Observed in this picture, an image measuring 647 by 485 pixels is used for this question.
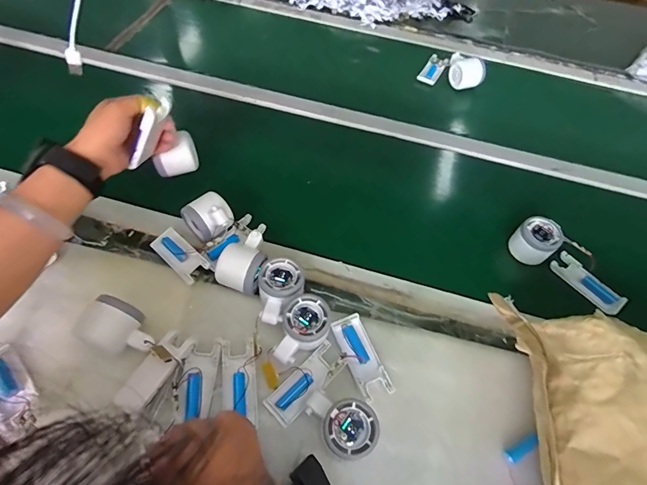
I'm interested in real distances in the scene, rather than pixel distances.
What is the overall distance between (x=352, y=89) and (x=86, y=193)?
0.631 metres

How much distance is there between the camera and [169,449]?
0.370 m

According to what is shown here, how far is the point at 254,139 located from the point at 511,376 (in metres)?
0.661

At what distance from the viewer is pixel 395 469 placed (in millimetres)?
424

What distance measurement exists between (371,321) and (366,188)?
0.433 m

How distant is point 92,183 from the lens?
16.78 inches

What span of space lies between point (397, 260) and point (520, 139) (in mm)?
549

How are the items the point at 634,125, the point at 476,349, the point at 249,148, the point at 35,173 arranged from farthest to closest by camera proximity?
the point at 634,125
the point at 249,148
the point at 476,349
the point at 35,173

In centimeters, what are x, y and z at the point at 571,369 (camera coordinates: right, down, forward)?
(23.4, 12.0, 35.7)

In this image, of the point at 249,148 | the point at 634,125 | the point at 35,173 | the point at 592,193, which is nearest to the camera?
the point at 35,173

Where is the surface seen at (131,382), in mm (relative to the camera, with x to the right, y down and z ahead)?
(-217, 158, 426)

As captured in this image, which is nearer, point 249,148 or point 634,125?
point 249,148

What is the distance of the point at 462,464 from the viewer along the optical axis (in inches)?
17.17

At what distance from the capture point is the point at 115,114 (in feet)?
1.387

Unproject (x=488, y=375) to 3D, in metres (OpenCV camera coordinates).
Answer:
(0.206, 0.165, 0.471)

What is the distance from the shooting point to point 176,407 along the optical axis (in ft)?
1.356

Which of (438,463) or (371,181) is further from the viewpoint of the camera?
(371,181)

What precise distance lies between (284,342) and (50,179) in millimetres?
311

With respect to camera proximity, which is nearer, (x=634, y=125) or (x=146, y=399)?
(x=146, y=399)

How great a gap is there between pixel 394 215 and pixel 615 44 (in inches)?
28.55

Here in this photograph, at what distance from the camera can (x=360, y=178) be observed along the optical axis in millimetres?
871

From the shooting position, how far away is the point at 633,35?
97.4 cm

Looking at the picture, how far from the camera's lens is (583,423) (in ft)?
1.085
